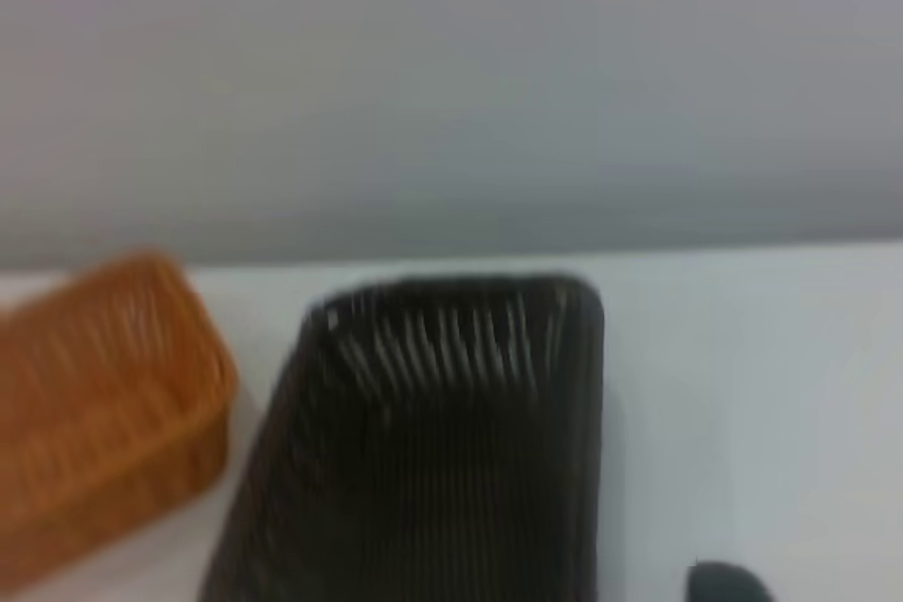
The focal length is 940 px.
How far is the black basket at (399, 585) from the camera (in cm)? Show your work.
Real size: about 20.0 cm
Opposite edges: (237, 498), (594, 512)
Apparent size = sqrt((594 - 237)^2 + (512 - 498)^2) = 357 px
Depth = focal length * real size / apparent size = 940 * 20.0 / 357 = 52.7 cm
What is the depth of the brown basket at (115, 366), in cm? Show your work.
Real size: about 16.9 cm
Opposite edges: (28, 306), (140, 524)
Apparent size = sqrt((140 - 28)^2 + (524 - 306)^2) = 245 px
Depth = focal length * real size / apparent size = 940 * 16.9 / 245 = 64.8 cm
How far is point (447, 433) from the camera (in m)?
0.65
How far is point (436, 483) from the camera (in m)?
0.62
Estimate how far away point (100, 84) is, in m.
0.75
